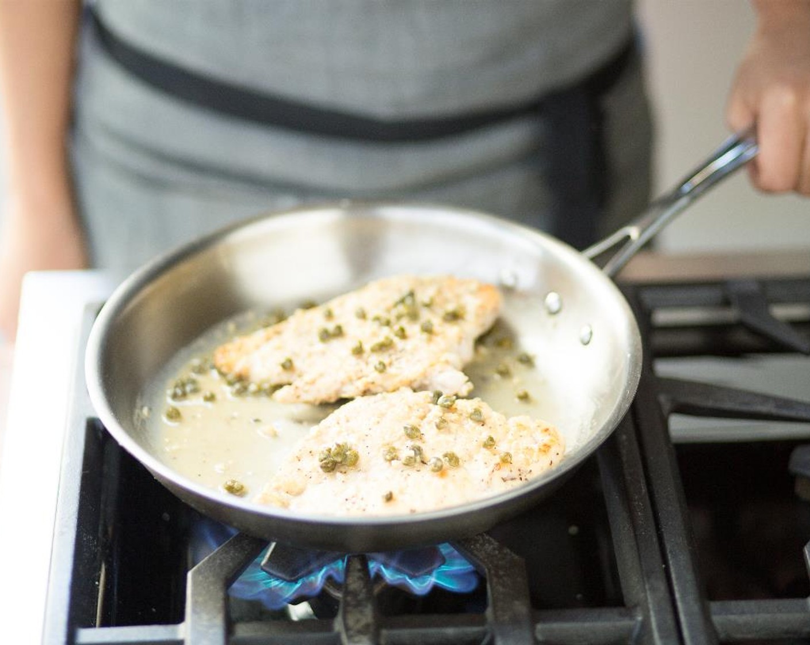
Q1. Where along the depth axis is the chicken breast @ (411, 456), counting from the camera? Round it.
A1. About 68 centimetres.

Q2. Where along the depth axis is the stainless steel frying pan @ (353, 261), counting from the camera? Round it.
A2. About 85 centimetres.

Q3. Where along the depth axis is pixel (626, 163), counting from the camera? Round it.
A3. About 105 centimetres.

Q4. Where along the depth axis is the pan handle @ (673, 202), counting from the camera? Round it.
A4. About 81 centimetres.

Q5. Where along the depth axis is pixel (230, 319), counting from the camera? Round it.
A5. About 82 centimetres.

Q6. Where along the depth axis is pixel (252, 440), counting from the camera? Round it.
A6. About 72 centimetres.

